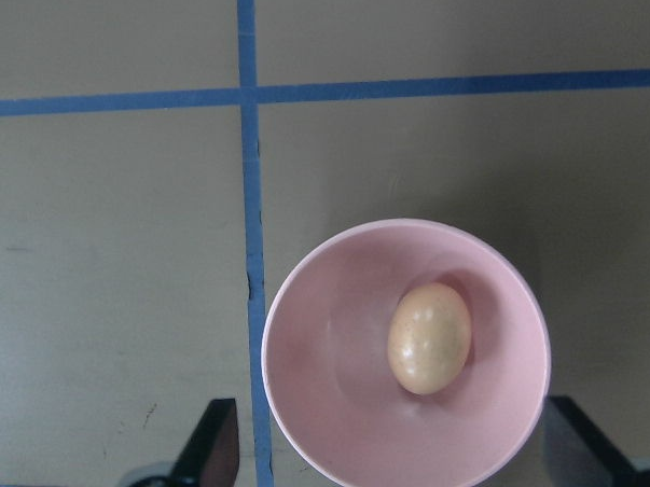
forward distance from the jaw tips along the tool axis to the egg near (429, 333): 3.6 inches.
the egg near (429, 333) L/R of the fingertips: Right.
